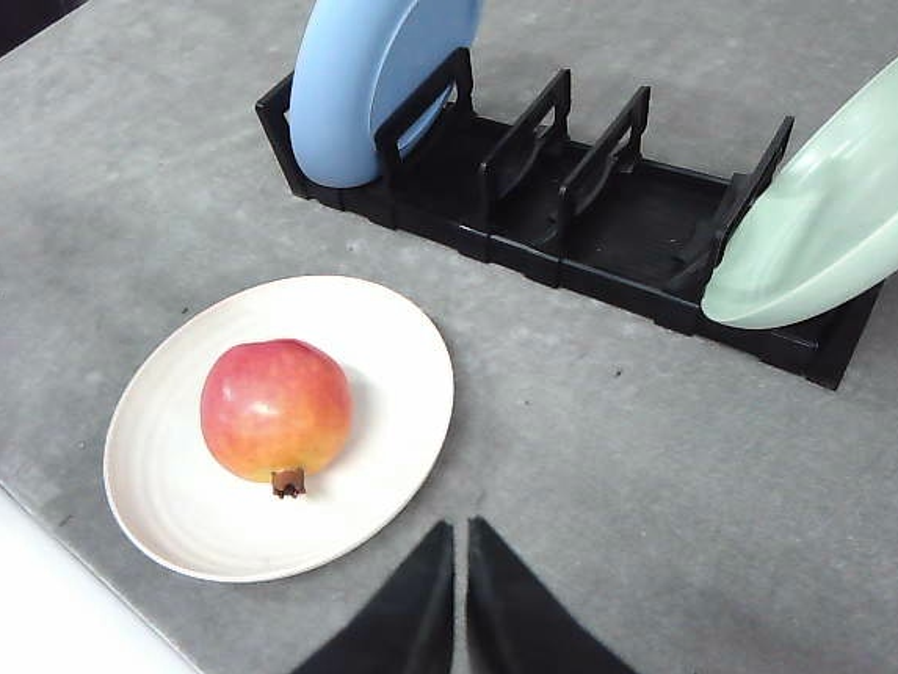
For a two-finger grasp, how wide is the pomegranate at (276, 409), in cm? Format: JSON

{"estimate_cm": 7.6}

